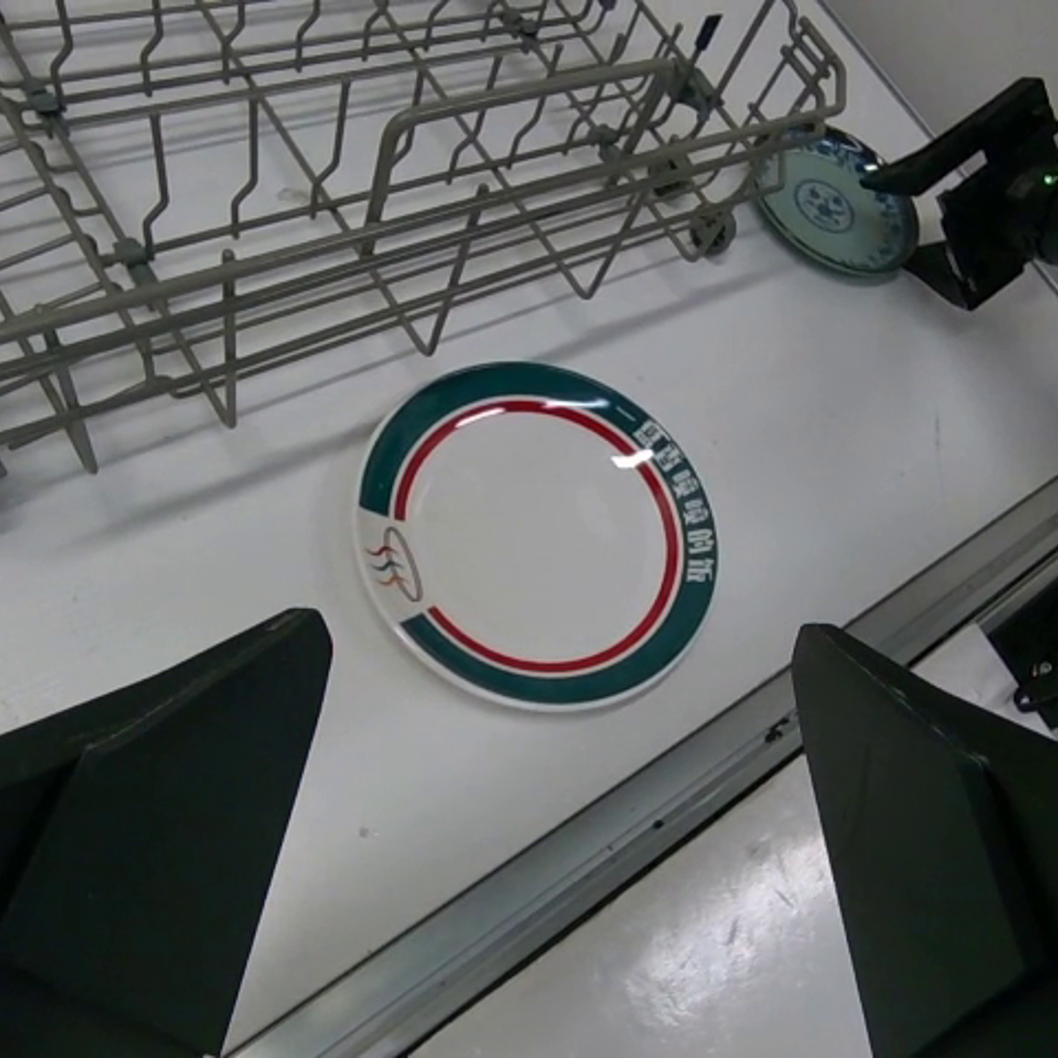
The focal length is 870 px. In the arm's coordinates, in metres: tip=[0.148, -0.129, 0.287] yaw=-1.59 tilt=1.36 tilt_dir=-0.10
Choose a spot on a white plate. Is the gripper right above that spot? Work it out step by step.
White plate: pixel (538, 538)
Where the gripper would land: (368, 834)
Error right in the picture ≈ 0.071 m
Error up in the picture ≈ 0.155 m
Picture right, in the arm's axes = (cos(yaw), sin(yaw)) = (cos(-1.59), sin(-1.59)) = (-0.019, -1.000)
Picture up, in the arm's axes = (-sin(yaw), cos(yaw)) = (1.000, -0.019)
Move = error right × picture right + error up × picture up = 0.071 × (-0.019, -1.000) + 0.155 × (1.000, -0.019) = (0.154, -0.074) m
Goal = tip + move = (0.148, -0.129) + (0.154, -0.074) = (0.302, -0.203) m
Distance to move = √(0.154² + (-0.074)²) = 0.171 m
Lined up (within 0.02 m)? 0.171 ≥ 0.02, so no
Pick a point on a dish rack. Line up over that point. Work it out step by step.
Dish rack: pixel (84, 276)
Where the gripper would land: (368, 834)
Error right in the picture ≈ -0.173 m
Error up in the picture ≈ 0.255 m
Picture right, in the arm's axes = (cos(yaw), sin(yaw)) = (cos(-1.59), sin(-1.59)) = (-0.019, -1.000)
Picture up, in the arm's axes = (-sin(yaw), cos(yaw)) = (1.000, -0.019)
Move = error right × picture right + error up × picture up = -0.173 × (-0.019, -1.000) + 0.255 × (1.000, -0.019) = (0.258, 0.168) m
Goal = tip + move = (0.148, -0.129) + (0.258, 0.168) = (0.406, 0.039) m
Distance to move = √(0.258² + 0.168²) = 0.308 m
Lined up already (within 0.02 m)? 0.308 ≥ 0.02, so no
